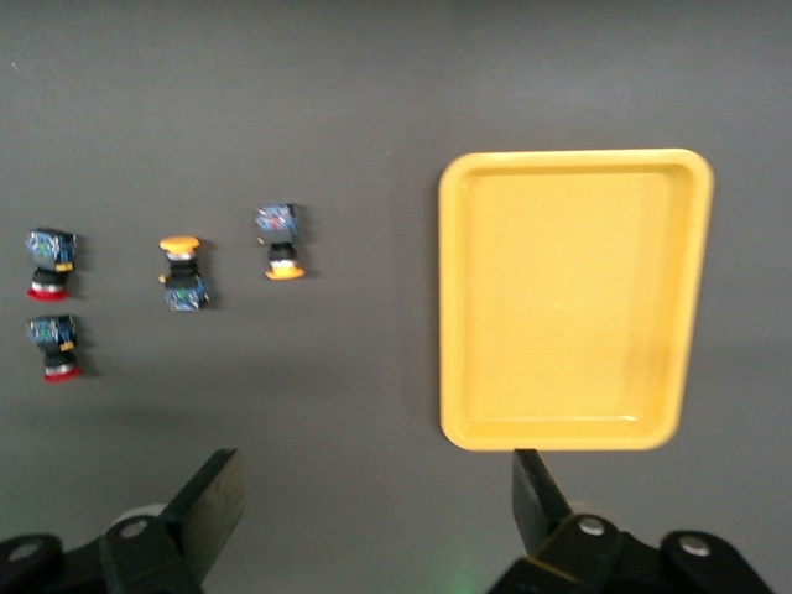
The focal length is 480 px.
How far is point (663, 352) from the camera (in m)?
0.528
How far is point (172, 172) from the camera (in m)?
0.517
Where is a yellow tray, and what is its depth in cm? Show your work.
Position in the image: (573, 250)
Endpoints: (576, 152), (576, 449)
Apparent size = 449 − 152 = 297 px
Physical size ≈ 33.3 cm
Distance from the camera = focal length × physical size ÷ apparent size = 480 × 33.3 ÷ 297 = 53.8 cm
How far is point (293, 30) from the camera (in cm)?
47.2
